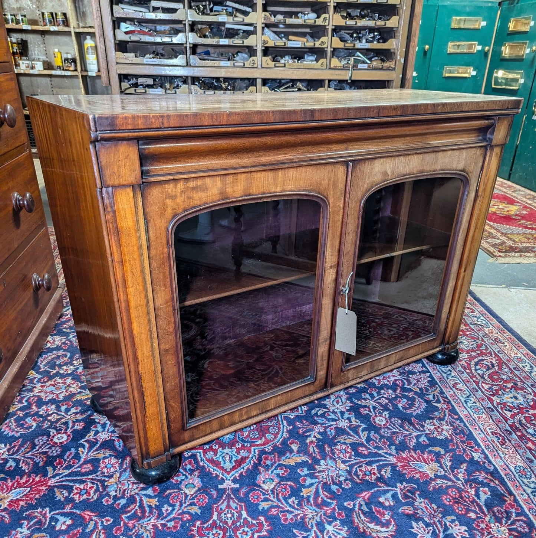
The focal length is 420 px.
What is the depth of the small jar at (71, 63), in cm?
367.4
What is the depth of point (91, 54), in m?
3.650
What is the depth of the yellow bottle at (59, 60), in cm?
368.4
